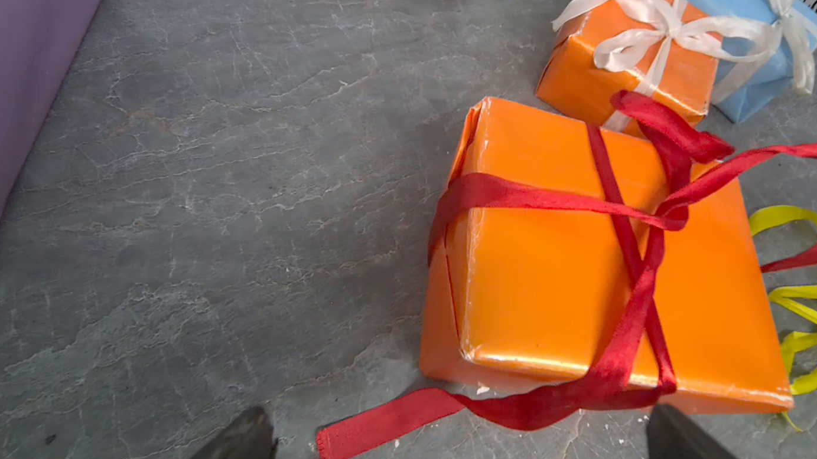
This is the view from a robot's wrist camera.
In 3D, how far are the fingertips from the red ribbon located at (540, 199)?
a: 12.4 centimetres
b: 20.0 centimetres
a: 12.4 centimetres
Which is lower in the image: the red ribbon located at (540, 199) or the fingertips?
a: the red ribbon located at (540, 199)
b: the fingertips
b: the fingertips
